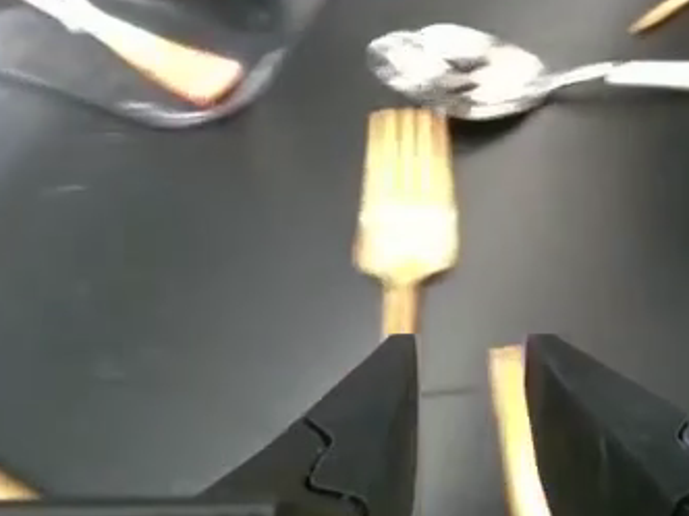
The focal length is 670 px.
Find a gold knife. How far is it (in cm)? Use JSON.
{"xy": [513, 471], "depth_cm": 16.1}
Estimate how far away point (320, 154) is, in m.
0.214
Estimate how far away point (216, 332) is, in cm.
18.6
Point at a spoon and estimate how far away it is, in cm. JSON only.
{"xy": [455, 67], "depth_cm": 21.3}
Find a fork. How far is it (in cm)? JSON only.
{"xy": [405, 210], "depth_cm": 19.8}
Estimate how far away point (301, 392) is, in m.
0.176
